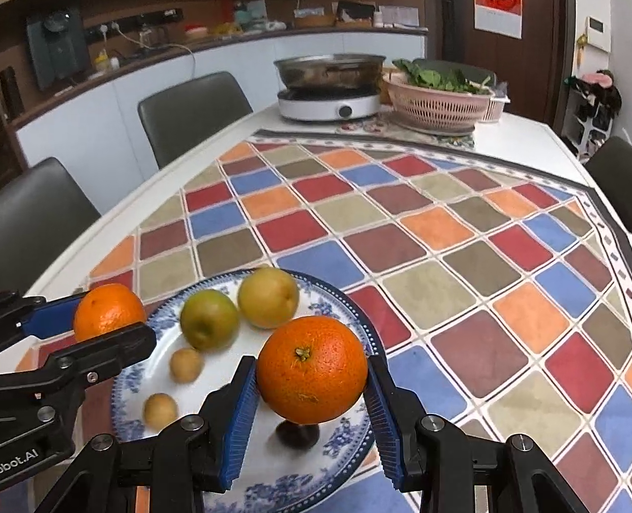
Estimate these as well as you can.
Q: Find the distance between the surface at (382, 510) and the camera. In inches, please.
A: Depth: 5.6 inches.
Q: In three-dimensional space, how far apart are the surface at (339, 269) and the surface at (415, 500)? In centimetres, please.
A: They're about 21.6 centimetres apart.
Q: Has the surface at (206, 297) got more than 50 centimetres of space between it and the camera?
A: No.
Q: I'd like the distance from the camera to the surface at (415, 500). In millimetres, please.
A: Roughly 144 millimetres from the viewpoint.
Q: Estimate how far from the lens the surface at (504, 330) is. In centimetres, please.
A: It's roughly 23.4 centimetres from the lens.
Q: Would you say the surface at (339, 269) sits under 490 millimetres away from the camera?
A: Yes.
